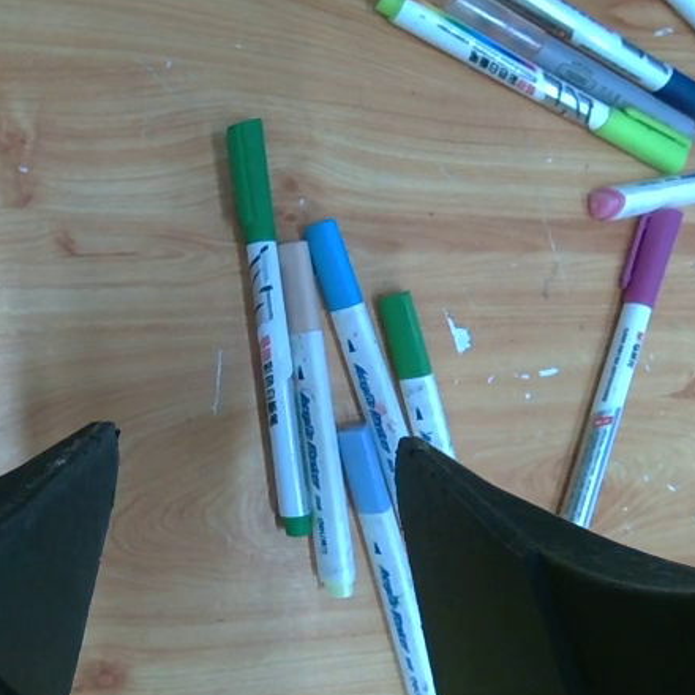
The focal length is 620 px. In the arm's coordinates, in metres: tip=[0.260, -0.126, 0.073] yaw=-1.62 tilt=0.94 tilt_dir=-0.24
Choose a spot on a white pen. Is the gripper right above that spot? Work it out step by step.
White pen: at (316, 411)
Where the gripper would land: (211, 432)
Gap right in the picture ≈ 0.034 m
Gap up in the picture ≈ 0.008 m
Picture right, in the arm's axes = (cos(yaw), sin(yaw)) = (cos(-1.62), sin(-1.62)) = (-0.049, -0.999)
Picture up, in the arm's axes = (-sin(yaw), cos(yaw)) = (0.999, -0.049)
Move = gap right × picture right + gap up × picture up = 0.034 × (-0.049, -0.999) + 0.008 × (0.999, -0.049) = (0.006, -0.034) m
Target = tip + move = (0.260, -0.126) + (0.006, -0.034) = (0.266, -0.160) m
Length of the move = √(0.006² + (-0.034)²) = 0.035 m
Lined up (within 0.02 m)? 0.035 ≥ 0.02, so no
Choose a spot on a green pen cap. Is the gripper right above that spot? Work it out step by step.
Green pen cap: at (638, 135)
Where the gripper would land: (211, 432)
Gap right in the picture ≈ 0.164 m
Gap up in the picture ≈ 0.118 m
Picture right, in the arm's axes = (cos(yaw), sin(yaw)) = (cos(-1.62), sin(-1.62)) = (-0.049, -0.999)
Picture up, in the arm's axes = (-sin(yaw), cos(yaw)) = (0.999, -0.049)
Move = gap right × picture right + gap up × picture up = 0.164 × (-0.049, -0.999) + 0.118 × (0.999, -0.049) = (0.110, -0.170) m
Target = tip + move = (0.260, -0.126) + (0.110, -0.170) = (0.370, -0.296) m
Length of the move = √(0.110² + (-0.170)²) = 0.202 m
Lined up (within 0.02 m)? 0.202 ≥ 0.02, so no
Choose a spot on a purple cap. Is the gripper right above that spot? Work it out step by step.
Purple cap: at (656, 234)
Where the gripper would land: (211, 432)
Gap right in the picture ≈ 0.175 m
Gap up in the picture ≈ 0.081 m
Picture right, in the arm's axes = (cos(yaw), sin(yaw)) = (cos(-1.62), sin(-1.62)) = (-0.049, -0.999)
Picture up, in the arm's axes = (-sin(yaw), cos(yaw)) = (0.999, -0.049)
Move = gap right × picture right + gap up × picture up = 0.175 × (-0.049, -0.999) + 0.081 × (0.999, -0.049) = (0.072, -0.179) m
Target = tip + move = (0.260, -0.126) + (0.072, -0.179) = (0.332, -0.305) m
Length of the move = √(0.072² + (-0.179)²) = 0.193 m
Lined up (within 0.02 m)? 0.193 ≥ 0.02, so no
